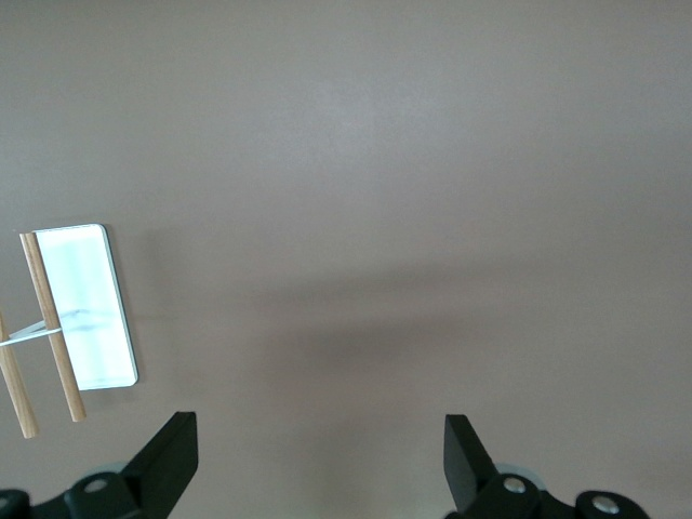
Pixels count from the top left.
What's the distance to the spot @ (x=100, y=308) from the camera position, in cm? 59.6cm
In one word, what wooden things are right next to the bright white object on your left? Rods
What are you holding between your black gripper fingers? Nothing
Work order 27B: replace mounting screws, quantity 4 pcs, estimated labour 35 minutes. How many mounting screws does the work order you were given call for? 4 pcs
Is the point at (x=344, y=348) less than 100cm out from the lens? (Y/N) Y
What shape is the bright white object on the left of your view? Rectangular with rounded corners
